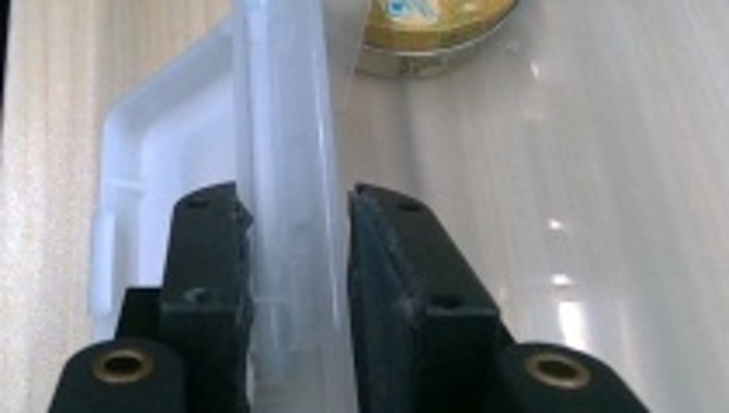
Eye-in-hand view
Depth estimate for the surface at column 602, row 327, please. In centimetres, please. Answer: 20.4 centimetres
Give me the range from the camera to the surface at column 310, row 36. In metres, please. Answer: 0.091 metres
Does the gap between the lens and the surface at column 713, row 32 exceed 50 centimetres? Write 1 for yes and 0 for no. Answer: 0
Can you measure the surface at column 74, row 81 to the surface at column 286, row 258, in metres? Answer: 0.151 metres
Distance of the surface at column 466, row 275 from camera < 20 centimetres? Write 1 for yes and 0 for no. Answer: 1
